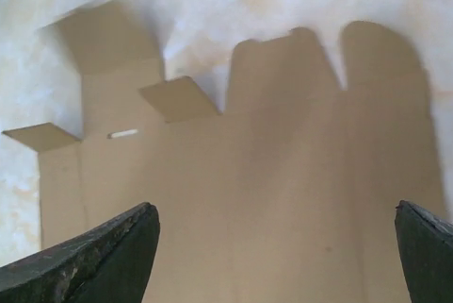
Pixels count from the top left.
Distance from the end of the fingers to the cardboard scrap at pixel column 274, row 179, please. Report lengths in cm. A rough figure will do.
Answer:
Approx. 13 centimeters
